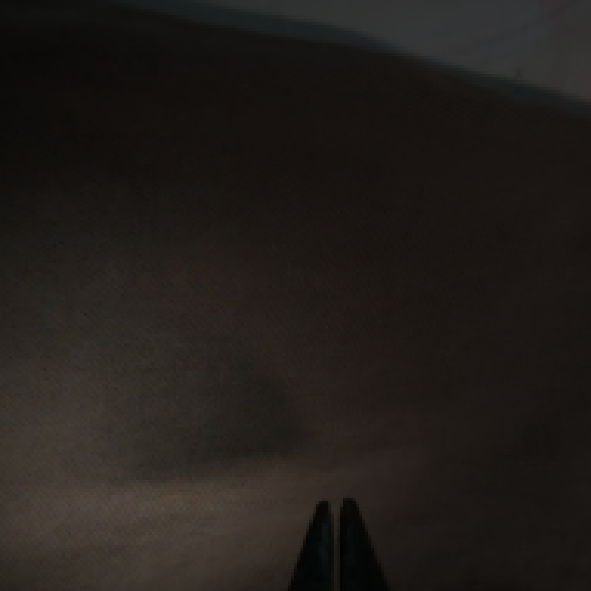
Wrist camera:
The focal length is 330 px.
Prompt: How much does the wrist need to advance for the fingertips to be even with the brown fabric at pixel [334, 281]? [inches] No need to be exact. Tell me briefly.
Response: Close to 2 inches.

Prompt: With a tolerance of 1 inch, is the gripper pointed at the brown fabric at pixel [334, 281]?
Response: No

